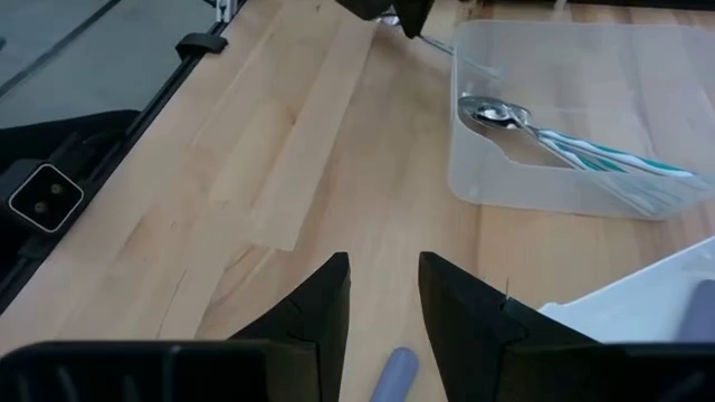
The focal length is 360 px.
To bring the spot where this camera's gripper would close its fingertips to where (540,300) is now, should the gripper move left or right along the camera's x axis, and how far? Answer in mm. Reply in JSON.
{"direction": "right", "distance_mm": 115}

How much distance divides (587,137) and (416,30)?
0.673 feet

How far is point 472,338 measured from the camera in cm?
7.2

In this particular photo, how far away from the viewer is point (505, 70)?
388 mm

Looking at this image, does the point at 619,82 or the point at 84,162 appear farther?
the point at 619,82

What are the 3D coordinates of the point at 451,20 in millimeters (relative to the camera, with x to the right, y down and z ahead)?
(119, -229, 452)

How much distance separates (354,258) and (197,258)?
0.403 ft

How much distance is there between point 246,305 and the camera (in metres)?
0.257

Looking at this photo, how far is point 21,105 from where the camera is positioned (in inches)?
58.12

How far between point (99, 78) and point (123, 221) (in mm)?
1645

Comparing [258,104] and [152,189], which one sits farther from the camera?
[258,104]

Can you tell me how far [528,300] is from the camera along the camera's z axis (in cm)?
24.8

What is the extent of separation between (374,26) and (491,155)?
291 millimetres

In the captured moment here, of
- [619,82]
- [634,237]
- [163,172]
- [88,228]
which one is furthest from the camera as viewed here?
[619,82]

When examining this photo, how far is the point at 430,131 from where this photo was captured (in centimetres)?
34.4

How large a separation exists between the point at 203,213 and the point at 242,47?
246mm

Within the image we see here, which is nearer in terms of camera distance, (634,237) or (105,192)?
(634,237)

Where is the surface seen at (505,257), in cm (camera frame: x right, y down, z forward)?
(11.0, 4.0, 26.7)

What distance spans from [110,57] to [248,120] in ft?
5.700

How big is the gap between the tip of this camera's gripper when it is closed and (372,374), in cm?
14.8

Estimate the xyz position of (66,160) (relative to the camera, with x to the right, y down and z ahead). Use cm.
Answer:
(-24.3, -3.6, 29.9)

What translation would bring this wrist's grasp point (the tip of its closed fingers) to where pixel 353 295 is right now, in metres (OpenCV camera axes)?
(-0.013, 0.047, 0.148)

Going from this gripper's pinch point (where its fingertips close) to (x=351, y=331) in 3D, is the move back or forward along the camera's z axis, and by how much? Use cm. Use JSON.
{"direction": "forward", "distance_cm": 13.4}

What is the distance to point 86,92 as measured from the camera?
1507 millimetres

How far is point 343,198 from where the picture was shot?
1.003ft

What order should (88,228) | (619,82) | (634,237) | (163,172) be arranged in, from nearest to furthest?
1. (634,237)
2. (88,228)
3. (163,172)
4. (619,82)

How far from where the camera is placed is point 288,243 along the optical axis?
0.284 meters
